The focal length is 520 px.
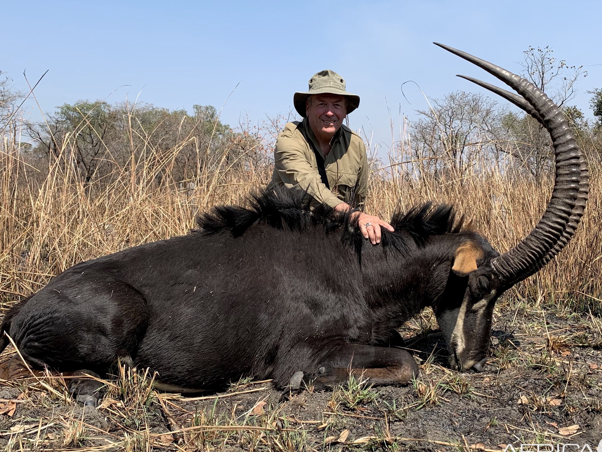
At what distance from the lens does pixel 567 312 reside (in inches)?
210

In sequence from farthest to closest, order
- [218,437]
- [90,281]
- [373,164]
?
[373,164], [90,281], [218,437]

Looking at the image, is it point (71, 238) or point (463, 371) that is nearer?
point (463, 371)

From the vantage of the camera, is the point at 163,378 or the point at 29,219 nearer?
the point at 163,378

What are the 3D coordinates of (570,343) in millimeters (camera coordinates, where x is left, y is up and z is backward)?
(-2307, -1001, -4427)

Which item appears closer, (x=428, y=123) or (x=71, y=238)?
(x=71, y=238)

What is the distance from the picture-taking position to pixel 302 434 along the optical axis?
2.86 m

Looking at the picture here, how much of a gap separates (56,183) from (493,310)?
5.67 metres

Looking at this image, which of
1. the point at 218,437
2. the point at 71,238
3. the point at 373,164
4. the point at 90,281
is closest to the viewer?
the point at 218,437

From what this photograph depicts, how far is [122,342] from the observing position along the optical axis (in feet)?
11.3

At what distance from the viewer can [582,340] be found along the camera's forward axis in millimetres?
4415

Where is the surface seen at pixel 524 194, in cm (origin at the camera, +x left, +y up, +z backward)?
(-269, 38, -624)

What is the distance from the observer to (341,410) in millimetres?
3260

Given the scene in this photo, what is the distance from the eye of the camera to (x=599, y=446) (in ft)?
9.38

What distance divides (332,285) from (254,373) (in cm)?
86

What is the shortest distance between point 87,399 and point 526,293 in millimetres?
4534

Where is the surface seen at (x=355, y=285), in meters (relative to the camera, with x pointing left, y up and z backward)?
(-0.41, -0.45, -3.92)

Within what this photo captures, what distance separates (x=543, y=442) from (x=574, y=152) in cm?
192

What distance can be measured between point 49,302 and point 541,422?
3269 millimetres

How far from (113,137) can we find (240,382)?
14.2 metres

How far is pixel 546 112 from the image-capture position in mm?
3587

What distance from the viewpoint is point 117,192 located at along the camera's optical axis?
7323 millimetres

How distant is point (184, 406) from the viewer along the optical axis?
11.5 feet
